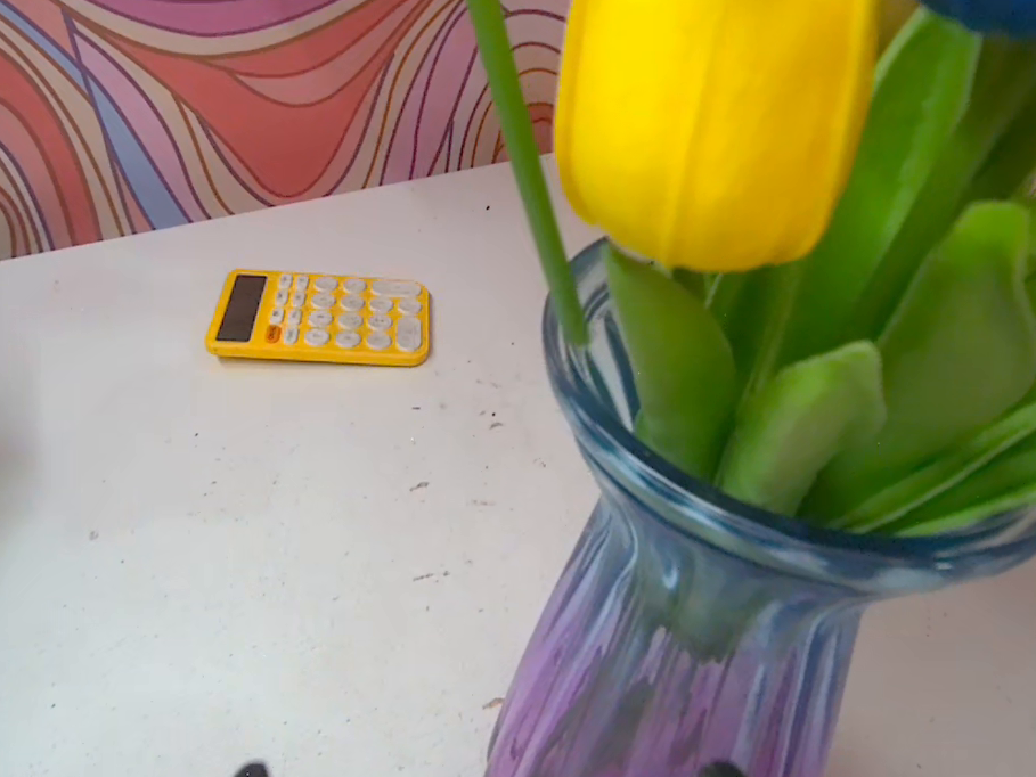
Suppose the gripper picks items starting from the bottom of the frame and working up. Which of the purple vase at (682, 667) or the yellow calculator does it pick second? The yellow calculator
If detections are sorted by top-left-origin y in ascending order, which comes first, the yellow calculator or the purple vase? The yellow calculator
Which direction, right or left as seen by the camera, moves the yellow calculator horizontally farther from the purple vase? Left
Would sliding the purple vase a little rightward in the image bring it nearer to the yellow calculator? No
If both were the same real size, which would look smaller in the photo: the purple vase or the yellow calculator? The yellow calculator
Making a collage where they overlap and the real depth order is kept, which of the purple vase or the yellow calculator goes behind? The yellow calculator
